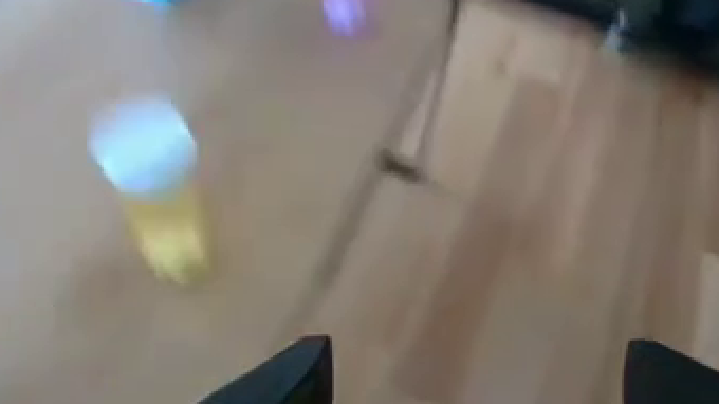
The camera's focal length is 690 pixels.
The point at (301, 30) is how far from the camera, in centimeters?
33.3 cm
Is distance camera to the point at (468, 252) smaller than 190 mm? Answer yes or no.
no
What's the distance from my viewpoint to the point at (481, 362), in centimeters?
39.4 cm
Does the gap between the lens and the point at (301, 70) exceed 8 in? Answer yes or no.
yes
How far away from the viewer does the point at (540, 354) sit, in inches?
15.7 in
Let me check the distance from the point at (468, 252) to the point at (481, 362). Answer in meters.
0.077 m
